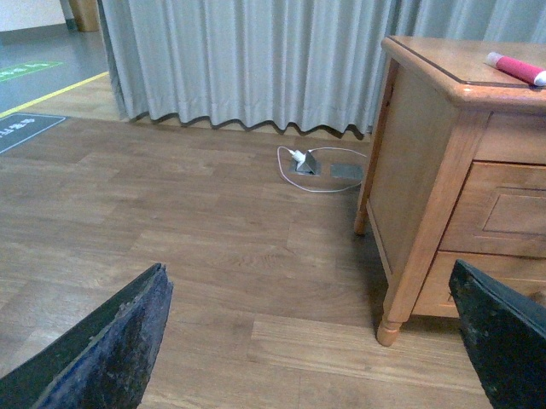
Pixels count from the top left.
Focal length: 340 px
Input: Does the pink marker lie closer than 20 inches to the tips of the claw? Reply YES or NO.
Output: YES
Input: The top drawer located at (514, 136), left or right of the fingertips, and how much?
Output: Right: 11.1 inches
Input: How far away along the pointing direction is the top drawer located at (514, 136) from the gripper fingertips?
Output: Approximately 12.4 inches
